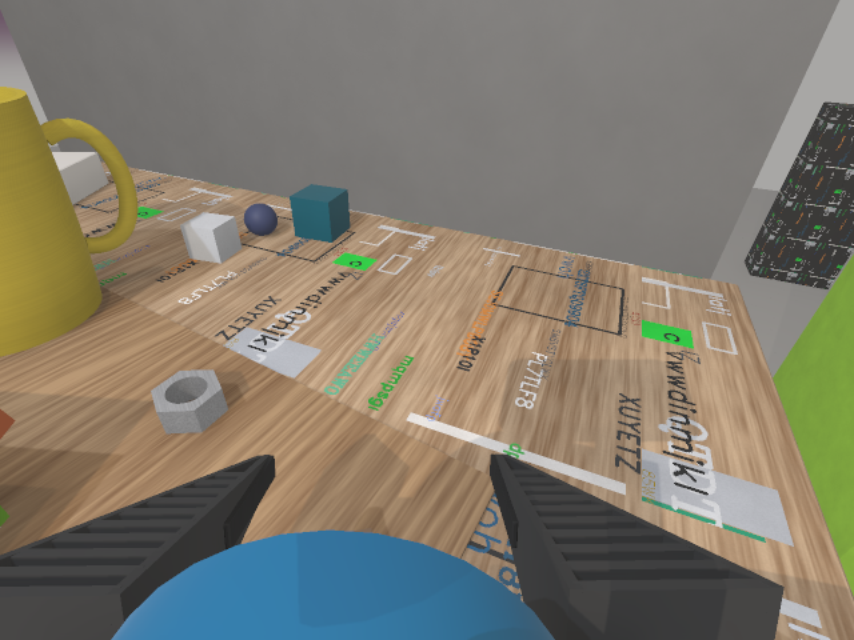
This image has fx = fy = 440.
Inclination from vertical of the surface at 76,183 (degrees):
0
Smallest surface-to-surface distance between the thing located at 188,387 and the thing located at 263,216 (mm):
175
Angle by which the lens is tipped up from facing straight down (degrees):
55
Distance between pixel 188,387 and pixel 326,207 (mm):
183
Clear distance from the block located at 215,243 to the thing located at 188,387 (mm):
138
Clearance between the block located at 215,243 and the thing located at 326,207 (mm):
43
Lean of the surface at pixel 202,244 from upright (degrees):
0
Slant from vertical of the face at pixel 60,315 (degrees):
6
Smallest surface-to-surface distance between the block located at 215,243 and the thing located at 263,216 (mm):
16
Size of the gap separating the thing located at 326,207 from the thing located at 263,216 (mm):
14
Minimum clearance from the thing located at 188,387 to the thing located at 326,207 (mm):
175
